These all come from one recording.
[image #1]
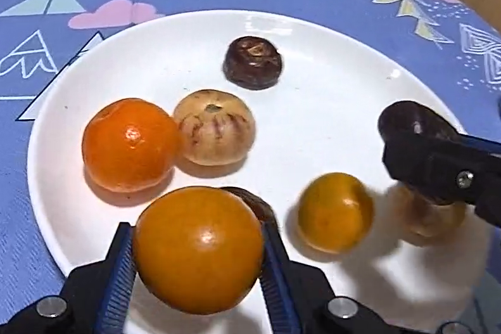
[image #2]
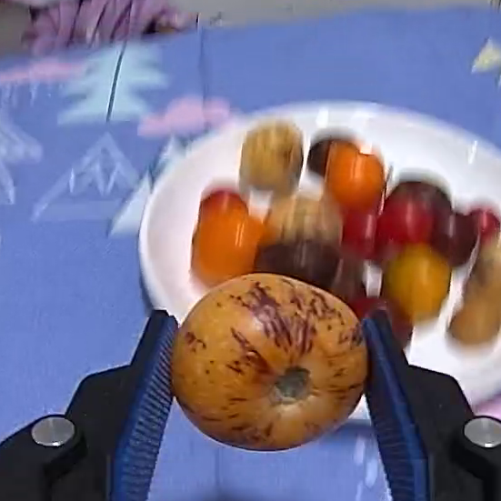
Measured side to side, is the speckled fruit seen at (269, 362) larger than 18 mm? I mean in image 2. yes
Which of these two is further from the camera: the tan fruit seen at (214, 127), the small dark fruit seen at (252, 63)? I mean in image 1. Farther: the small dark fruit
